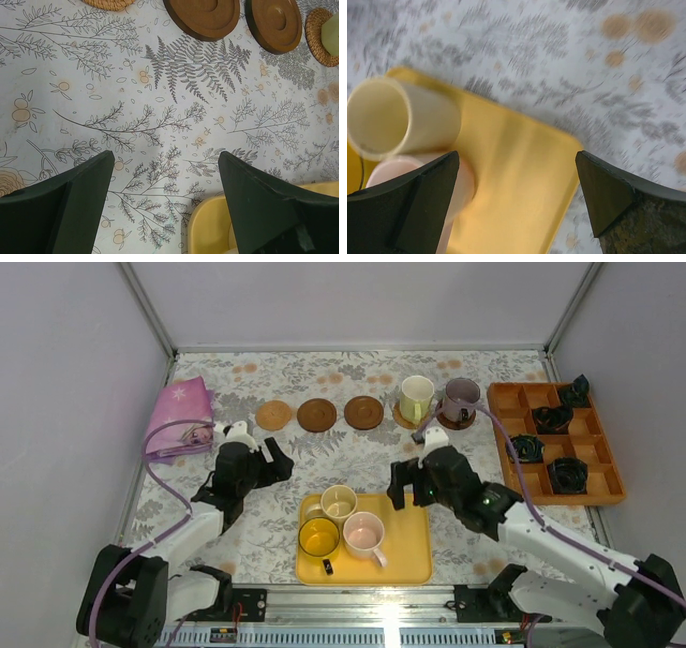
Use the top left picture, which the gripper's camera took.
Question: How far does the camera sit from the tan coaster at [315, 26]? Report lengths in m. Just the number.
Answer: 0.353

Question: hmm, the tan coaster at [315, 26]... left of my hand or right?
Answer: right

